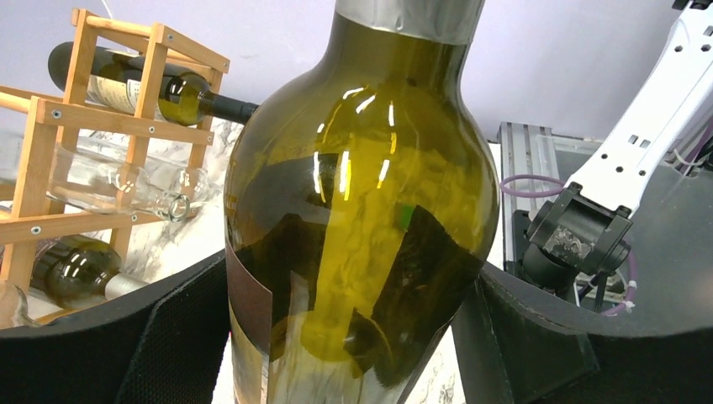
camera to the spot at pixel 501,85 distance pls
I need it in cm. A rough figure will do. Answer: Roughly 61 centimeters.
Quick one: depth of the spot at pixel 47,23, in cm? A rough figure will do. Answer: About 57 centimeters from the camera.
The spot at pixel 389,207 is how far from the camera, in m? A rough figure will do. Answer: I'd estimate 0.08 meters.
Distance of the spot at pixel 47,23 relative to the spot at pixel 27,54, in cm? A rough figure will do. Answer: It comes to 6 centimeters.
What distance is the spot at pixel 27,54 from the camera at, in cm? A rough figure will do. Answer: That's 55 centimeters.
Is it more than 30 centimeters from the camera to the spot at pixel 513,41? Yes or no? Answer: Yes.
